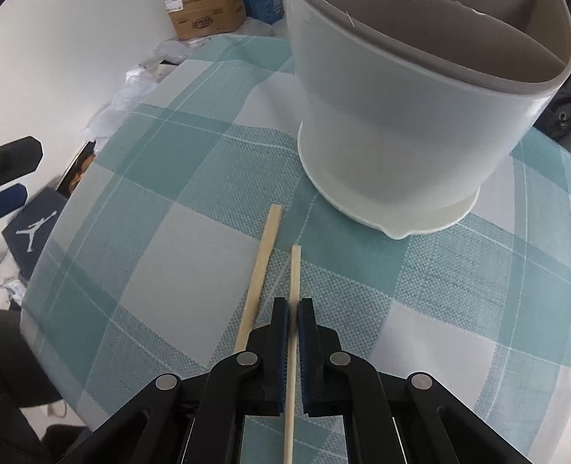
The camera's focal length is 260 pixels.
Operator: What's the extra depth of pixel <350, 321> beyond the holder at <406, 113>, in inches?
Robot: 2.4 inches
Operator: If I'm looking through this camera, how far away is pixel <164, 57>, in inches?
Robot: 31.8 inches
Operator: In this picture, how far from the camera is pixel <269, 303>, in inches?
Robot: 5.3 inches
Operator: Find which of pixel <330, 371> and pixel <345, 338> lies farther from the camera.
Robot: pixel <345, 338>
